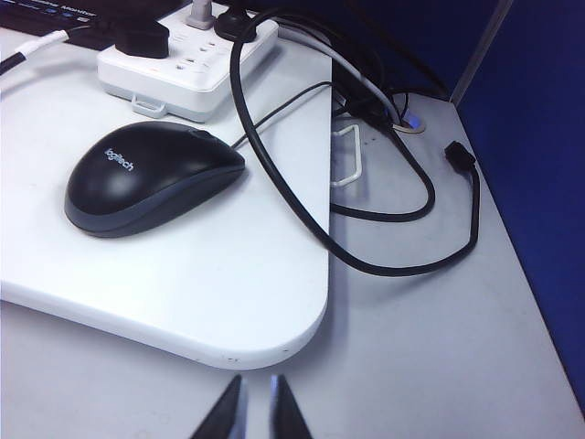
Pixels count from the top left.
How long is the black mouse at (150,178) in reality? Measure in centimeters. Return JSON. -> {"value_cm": 9.5}
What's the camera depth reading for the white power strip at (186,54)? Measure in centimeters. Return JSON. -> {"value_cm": 33.2}
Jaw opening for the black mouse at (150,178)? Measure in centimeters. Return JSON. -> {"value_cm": 5.9}
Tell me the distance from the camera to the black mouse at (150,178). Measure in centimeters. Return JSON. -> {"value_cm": 21.6}
